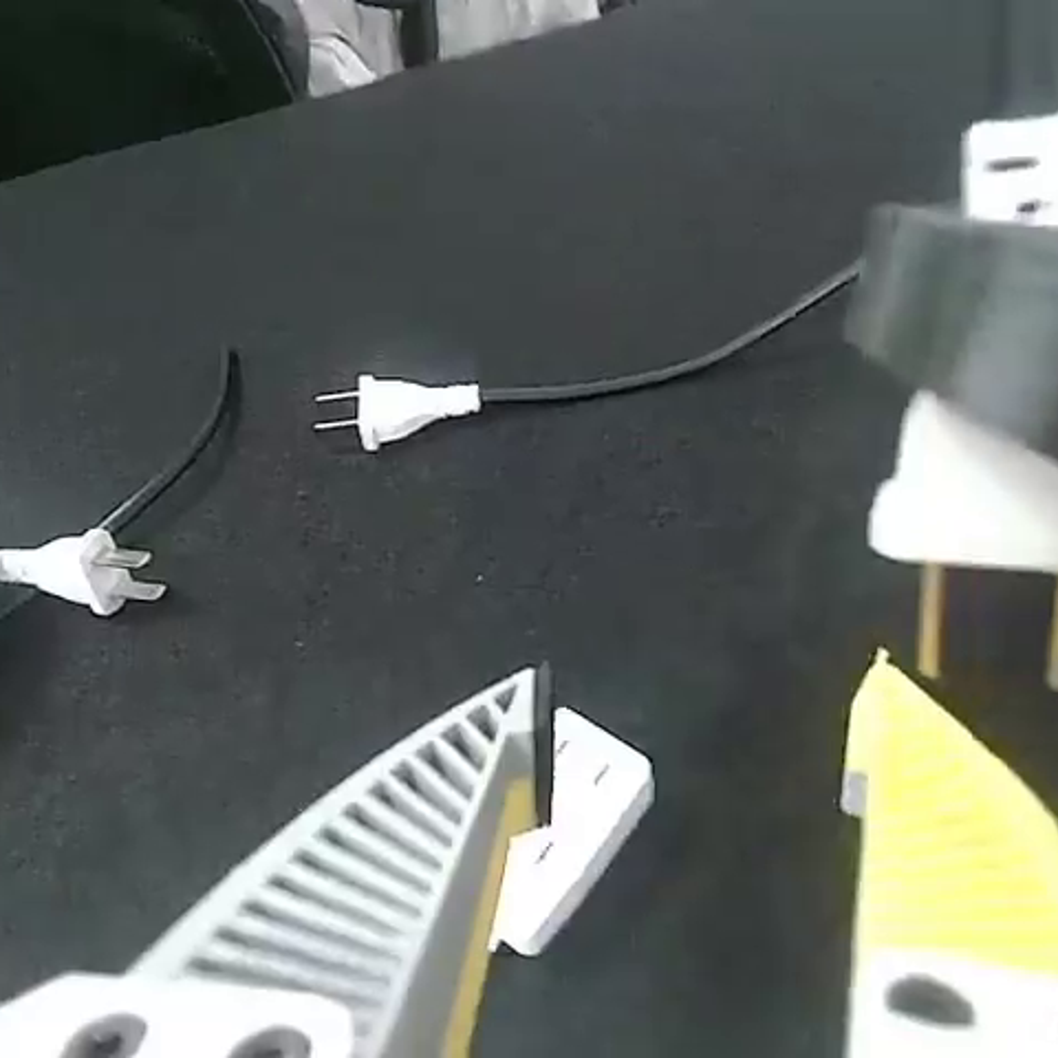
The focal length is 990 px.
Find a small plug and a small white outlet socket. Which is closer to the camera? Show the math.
Small plug: pixel (93, 569), depth ≈ 24.5 cm
Small white outlet socket: pixel (574, 827), depth ≈ 20.3 cm
Comparison: 20.3 < 24.5
Closer to the camera: small white outlet socket
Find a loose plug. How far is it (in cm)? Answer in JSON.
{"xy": [411, 411], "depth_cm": 29.1}
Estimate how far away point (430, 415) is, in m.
0.29
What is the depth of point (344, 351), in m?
0.32
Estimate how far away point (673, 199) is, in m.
0.38
